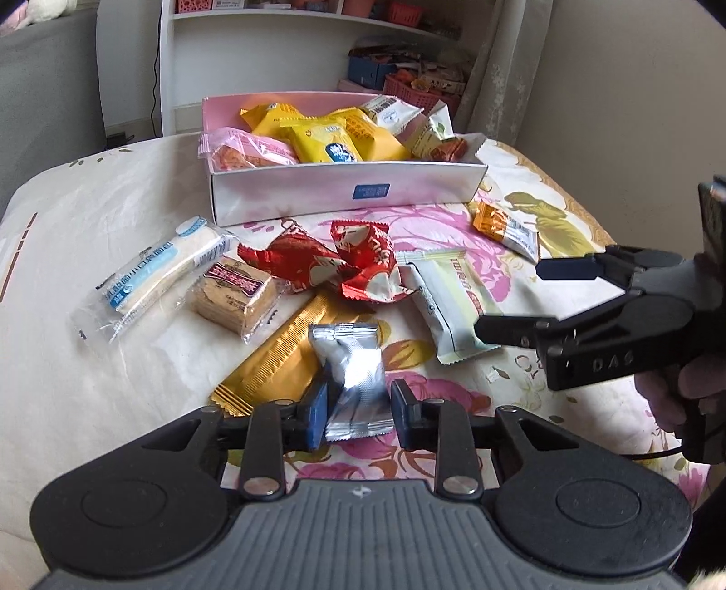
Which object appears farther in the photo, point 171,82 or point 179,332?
point 171,82

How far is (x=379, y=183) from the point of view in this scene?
0.257 m

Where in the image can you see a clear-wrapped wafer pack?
[149, 277]

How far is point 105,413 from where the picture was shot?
0.434ft

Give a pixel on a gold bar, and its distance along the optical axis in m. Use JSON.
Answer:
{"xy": [282, 353], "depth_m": 0.167}

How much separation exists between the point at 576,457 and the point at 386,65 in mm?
1159

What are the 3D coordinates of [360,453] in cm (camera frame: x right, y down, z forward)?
(0.0, 7.0, 15.4)

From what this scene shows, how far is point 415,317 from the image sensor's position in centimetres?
21.4

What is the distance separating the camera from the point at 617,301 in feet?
0.457

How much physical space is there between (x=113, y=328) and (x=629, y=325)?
26.1 centimetres

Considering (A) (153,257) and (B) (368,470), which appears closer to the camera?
(B) (368,470)

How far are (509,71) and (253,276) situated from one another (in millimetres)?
947

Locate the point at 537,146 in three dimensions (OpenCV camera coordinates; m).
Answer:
(0.556, -0.507, 0.863)

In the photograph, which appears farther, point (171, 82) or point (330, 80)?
point (330, 80)

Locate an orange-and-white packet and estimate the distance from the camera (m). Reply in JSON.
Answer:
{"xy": [506, 229], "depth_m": 0.288}

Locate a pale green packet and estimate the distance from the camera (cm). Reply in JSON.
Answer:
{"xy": [454, 300], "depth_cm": 20.7}

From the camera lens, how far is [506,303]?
0.238m

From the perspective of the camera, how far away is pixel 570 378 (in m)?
0.122

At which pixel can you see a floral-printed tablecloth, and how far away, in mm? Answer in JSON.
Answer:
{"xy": [82, 218], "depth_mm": 207}

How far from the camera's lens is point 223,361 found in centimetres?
16.8

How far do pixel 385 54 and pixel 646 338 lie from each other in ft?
3.840

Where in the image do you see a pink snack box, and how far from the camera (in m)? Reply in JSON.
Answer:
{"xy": [345, 194], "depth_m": 0.253}

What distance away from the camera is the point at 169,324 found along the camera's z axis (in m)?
0.173
